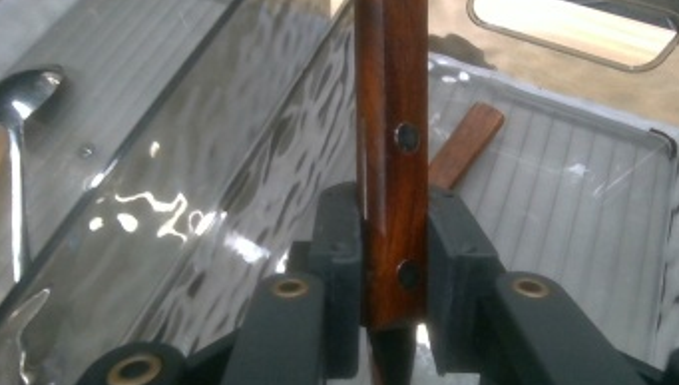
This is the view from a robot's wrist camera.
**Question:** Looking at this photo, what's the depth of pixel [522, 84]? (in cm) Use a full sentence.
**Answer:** The camera sees pixel [522, 84] at a depth of 22.2 centimeters.

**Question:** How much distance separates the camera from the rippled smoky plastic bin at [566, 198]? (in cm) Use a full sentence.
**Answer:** From where the picture was taken, the rippled smoky plastic bin at [566, 198] is about 19.7 centimeters away.

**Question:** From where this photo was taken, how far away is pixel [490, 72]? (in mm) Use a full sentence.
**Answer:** From where the picture was taken, pixel [490, 72] is about 225 millimeters away.

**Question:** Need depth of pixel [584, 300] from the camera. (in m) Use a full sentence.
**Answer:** From where the picture was taken, pixel [584, 300] is about 0.176 meters away.

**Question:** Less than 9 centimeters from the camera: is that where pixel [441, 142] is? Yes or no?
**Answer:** no

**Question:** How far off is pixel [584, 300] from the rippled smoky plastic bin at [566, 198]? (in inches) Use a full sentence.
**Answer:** The distance separating the rippled smoky plastic bin at [566, 198] and pixel [584, 300] is roughly 1.8 inches.

